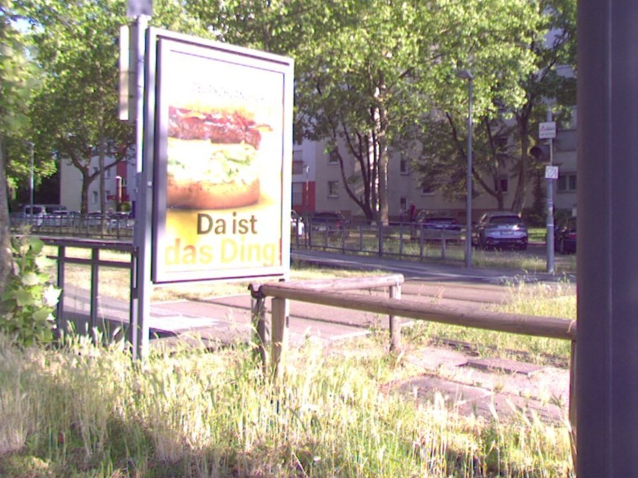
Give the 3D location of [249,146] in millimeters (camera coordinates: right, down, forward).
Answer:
(-593, -779, 5986)

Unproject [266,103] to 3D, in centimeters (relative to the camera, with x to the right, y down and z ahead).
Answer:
(-46, -116, 610)

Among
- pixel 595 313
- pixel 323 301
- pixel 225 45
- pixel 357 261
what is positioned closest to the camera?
pixel 225 45

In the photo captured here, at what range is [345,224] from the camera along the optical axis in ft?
63.7

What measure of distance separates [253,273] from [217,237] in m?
0.48

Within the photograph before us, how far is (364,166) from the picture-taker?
50.7m

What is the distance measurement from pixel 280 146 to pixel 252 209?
66 cm

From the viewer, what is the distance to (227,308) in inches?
387

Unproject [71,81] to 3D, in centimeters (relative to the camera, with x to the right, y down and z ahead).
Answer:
(-1128, -706, 3239)

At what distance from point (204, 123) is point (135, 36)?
9.27ft

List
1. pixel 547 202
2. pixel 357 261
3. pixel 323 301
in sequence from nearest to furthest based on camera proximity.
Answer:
pixel 323 301 → pixel 357 261 → pixel 547 202

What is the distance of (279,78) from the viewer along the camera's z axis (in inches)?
244

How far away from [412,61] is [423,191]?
1886cm

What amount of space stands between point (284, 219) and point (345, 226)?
1301 cm

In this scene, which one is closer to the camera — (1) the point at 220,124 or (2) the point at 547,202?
(1) the point at 220,124

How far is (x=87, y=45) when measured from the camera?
2976 cm

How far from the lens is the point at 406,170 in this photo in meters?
53.3

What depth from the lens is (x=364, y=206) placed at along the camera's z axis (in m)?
50.9

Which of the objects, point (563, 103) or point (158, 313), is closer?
point (158, 313)

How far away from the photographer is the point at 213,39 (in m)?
5.75

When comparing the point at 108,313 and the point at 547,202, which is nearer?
the point at 108,313

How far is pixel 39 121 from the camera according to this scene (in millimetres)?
44489

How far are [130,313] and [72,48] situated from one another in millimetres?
22810
